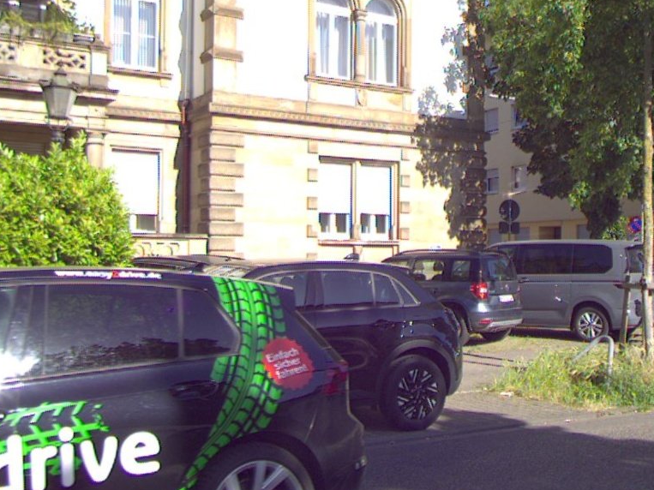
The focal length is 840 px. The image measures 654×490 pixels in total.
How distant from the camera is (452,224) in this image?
21.6 metres

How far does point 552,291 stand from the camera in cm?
1626

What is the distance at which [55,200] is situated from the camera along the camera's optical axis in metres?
11.2

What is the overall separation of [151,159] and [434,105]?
7.18m

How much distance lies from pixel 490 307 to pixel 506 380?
4.84 metres

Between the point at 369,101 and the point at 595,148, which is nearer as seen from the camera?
the point at 595,148

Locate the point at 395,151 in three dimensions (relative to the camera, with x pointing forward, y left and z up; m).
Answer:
(20.76, -1.69, 2.23)

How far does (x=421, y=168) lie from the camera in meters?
21.1

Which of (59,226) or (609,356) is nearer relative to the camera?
(609,356)

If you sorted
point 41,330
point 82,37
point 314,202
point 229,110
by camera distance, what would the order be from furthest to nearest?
point 314,202
point 229,110
point 82,37
point 41,330

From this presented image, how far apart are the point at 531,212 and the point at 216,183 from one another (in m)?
21.6

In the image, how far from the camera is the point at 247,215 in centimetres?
1883

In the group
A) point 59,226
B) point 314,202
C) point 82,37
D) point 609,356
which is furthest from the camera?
point 314,202

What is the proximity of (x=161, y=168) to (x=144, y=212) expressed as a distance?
46.7 inches

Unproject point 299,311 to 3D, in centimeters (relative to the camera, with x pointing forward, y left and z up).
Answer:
(432, 14, -32)

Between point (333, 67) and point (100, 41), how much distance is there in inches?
234

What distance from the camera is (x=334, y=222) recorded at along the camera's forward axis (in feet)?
68.0

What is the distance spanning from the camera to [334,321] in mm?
4379

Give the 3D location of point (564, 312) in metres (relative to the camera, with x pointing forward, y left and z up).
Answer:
(16.16, -4.58, -1.24)

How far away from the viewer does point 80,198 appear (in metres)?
11.2

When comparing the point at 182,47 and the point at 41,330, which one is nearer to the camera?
the point at 41,330

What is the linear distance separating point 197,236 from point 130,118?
308 centimetres

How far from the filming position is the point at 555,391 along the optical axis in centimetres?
944
